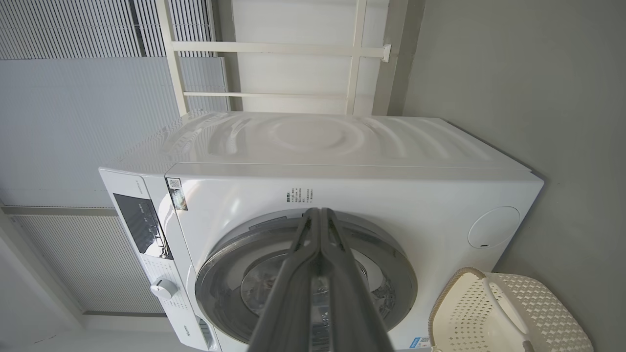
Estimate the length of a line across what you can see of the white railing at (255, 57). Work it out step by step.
Physical span ≈ 89.6 cm
Edges: (167, 57), (388, 57)
Apparent span = 388 - 167 = 221 px
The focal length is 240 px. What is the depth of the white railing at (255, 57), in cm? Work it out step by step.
Depth = focal length · physical span / apparent span = 240 · 89.6 / 221 = 97.3 cm
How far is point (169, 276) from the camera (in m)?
0.50
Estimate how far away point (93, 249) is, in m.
1.55
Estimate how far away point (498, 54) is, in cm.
51.8
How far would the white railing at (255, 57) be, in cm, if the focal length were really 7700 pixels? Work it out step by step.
Depth = focal length · physical span / apparent span = 7700 · 89.6 / 221 = 3121.8 cm
